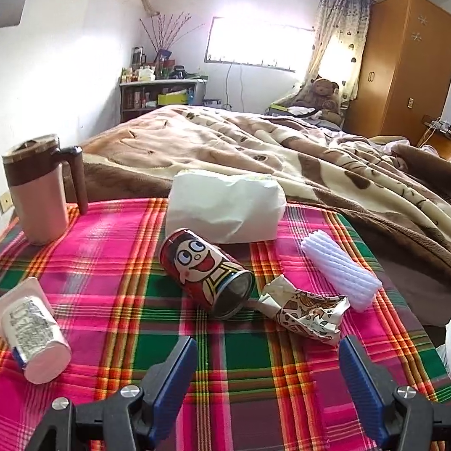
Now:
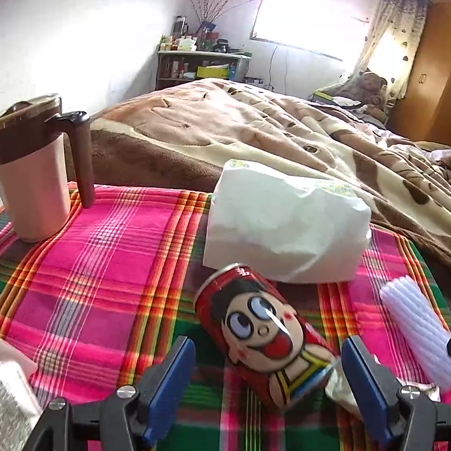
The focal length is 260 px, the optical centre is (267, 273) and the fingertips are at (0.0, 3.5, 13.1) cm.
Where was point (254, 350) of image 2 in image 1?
[193, 269]
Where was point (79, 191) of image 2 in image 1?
[77, 206]
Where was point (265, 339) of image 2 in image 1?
[199, 261]
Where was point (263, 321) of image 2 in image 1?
[197, 252]
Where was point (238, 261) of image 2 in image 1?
[184, 227]
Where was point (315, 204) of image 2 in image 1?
[238, 189]
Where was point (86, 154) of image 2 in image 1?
[81, 178]
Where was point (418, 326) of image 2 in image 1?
[328, 261]
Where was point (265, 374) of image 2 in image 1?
[199, 281]
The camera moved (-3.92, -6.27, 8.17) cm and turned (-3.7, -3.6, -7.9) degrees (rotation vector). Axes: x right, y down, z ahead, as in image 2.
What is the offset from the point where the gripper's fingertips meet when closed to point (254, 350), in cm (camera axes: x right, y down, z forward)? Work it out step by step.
In image 1: (193, 269)
Lens distortion: small
Corrected for the turn = (193, 269) rotated by (3.7, 3.6, 7.9) degrees = (212, 243)
Parallax in y = 243 - 350 = -107 px
Pixels from centre = 243 - 273 = -30 px
Depth = (focal length * move down - pixels from centre * move ahead) / parallax = (260 * (-6.27) - (-30) * 8.17) / (-107) = (-1630.2 - (-245.1)) / (-107) = -1385.1 / (-107) = 12.9 cm
Right of the camera ~ -0.6 cm
Down from the camera ~ 4.0 cm
From the fingertips = (right, down, depth) - fingertips = (-0.6, 4.0, 12.9) - (0.0, 3.5, 13.1) = (-0.6, 0.5, -0.2) cm
Would the fingertips close on that exact spot? yes
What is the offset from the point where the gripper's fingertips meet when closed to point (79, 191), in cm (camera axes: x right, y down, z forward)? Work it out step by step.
In image 1: (77, 206)
Lens distortion: too large to triangulate
Depth ~ 17.6 cm
Right of the camera ~ -16.5 cm
Down from the camera ~ -7.2 cm
From the fingertips = (right, down, depth) - fingertips = (-16.5, -7.2, 17.6) - (0.0, 3.5, 13.1) = (-16.5, -10.7, 4.5) cm
Would the fingertips close on that exact spot? no
